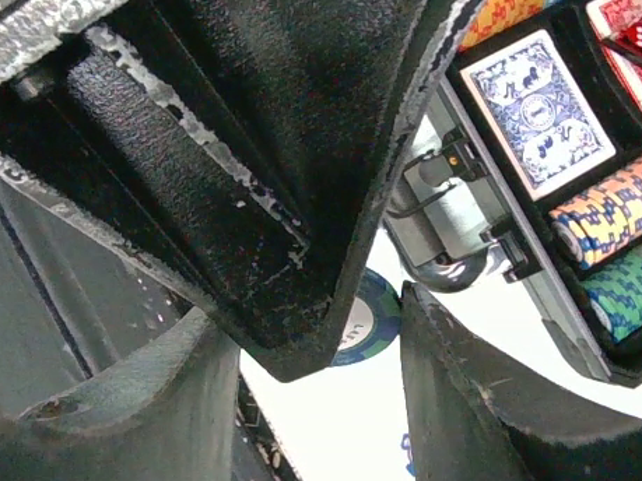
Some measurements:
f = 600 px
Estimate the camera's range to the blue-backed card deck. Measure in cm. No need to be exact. The camera's distance to the blue-backed card deck comes out to 37 cm.
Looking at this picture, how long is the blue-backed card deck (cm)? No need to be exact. The overall length of the blue-backed card deck works out to 9 cm.
